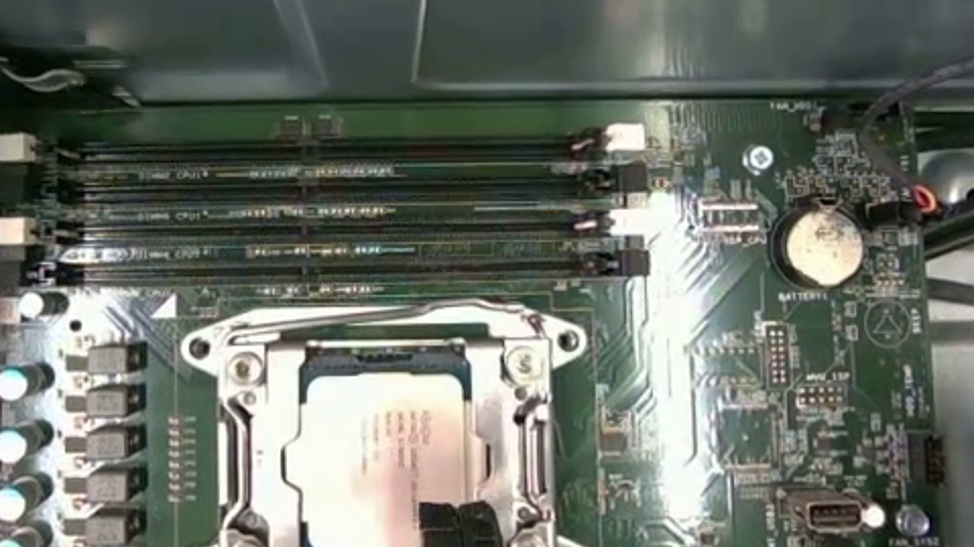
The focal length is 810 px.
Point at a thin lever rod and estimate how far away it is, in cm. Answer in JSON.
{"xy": [373, 314], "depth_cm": 20.2}
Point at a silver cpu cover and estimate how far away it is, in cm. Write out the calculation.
Pixel: (253, 432)
Edge pixels: (221, 455), (554, 441)
Apparent span = sqrt((554 - 221)^2 + (455 - 441)^2) = 333 px
Physical span ≈ 8.3 cm
Depth = focal length * physical span / apparent span = 810 * 8.3 / 333 = 20.2 cm
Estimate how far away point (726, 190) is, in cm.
21.2
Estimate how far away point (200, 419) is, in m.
0.204
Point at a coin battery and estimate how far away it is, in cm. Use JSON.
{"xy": [818, 245], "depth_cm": 20.5}
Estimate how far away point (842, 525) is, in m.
0.192
